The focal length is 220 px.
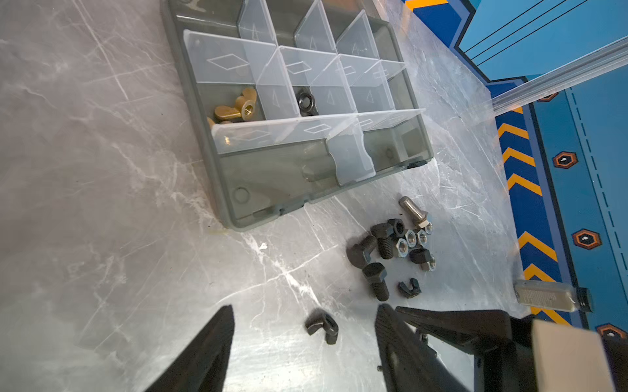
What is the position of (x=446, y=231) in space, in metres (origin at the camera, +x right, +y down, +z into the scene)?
(0.253, 0.066, 0.394)

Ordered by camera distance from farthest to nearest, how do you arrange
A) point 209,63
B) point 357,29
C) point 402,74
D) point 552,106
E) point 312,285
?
point 552,106 → point 402,74 → point 357,29 → point 312,285 → point 209,63

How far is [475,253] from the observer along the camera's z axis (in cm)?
43.7

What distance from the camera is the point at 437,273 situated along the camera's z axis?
1.162 feet

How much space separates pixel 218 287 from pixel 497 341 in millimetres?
216

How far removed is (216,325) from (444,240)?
0.41 m

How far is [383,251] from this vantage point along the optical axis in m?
0.28

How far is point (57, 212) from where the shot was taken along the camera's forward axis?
141 millimetres

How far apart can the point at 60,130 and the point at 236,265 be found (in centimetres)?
15.2

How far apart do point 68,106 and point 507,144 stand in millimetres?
972

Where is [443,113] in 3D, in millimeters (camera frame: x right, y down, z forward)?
(298, -160, 476)

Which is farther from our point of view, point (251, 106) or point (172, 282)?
point (251, 106)

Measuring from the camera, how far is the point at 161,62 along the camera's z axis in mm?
190

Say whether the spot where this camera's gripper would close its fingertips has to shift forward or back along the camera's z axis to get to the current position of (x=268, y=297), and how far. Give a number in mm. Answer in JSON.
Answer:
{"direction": "forward", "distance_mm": 108}

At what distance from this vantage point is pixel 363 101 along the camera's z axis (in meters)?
0.30

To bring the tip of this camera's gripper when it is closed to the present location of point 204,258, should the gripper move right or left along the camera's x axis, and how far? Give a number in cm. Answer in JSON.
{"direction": "left", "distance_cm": 8.2}

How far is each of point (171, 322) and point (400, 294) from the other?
267 mm

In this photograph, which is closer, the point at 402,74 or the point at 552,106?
the point at 402,74

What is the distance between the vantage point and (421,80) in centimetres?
45.1

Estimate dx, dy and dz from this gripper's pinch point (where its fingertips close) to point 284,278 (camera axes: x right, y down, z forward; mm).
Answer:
(-20, 28, 120)

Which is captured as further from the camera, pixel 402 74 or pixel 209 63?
pixel 402 74

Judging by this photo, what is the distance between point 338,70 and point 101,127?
21.1 centimetres

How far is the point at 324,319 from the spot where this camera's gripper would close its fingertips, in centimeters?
14.0

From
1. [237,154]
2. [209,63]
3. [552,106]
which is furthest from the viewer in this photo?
[552,106]

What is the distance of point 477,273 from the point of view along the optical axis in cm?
42.5

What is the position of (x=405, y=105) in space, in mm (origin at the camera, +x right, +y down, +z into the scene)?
(150, -122, 329)

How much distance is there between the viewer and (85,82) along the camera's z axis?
0.16m
